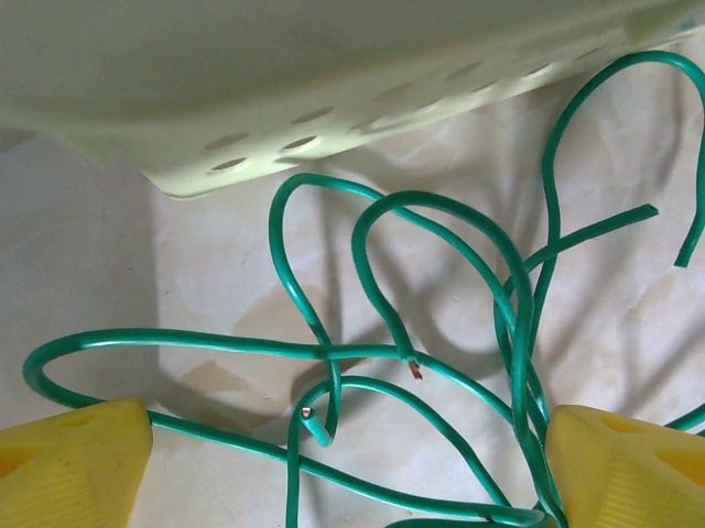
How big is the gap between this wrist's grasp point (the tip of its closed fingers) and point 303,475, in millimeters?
23

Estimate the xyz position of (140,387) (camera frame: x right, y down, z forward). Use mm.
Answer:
(-47, 27, 98)

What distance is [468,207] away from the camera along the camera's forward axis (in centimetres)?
11.1

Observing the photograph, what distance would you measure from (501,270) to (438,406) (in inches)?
1.61

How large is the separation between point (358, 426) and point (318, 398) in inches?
0.49

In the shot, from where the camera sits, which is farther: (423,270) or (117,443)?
(423,270)

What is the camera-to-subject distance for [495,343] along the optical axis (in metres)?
0.118

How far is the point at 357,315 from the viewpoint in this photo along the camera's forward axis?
11.0cm

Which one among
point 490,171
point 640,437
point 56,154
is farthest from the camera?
point 490,171

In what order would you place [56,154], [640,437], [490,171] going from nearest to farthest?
[640,437]
[56,154]
[490,171]

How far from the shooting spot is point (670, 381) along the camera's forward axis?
12.9 centimetres

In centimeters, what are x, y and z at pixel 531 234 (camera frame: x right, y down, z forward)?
(5.3, -0.9, 12.2)

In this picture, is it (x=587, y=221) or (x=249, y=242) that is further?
(x=587, y=221)

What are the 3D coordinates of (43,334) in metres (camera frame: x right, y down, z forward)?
(-0.067, 0.015, 0.095)

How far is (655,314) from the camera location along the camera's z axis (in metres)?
0.130

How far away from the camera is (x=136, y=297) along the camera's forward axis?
99mm

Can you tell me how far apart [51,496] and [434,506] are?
0.274ft

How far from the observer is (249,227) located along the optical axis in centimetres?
10.6

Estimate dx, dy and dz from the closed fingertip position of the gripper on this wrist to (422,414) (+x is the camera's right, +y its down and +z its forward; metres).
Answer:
(0.019, 0.004, 0.018)

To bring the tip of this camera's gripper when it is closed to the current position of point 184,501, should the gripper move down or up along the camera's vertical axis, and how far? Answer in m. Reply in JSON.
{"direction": "down", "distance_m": 0.020}

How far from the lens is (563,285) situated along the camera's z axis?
124 mm

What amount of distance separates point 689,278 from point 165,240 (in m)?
0.153

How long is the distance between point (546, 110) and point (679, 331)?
79 mm

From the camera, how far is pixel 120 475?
8.4 centimetres

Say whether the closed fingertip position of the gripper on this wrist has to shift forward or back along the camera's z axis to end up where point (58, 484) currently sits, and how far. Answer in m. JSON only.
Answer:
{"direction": "back", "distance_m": 0.027}
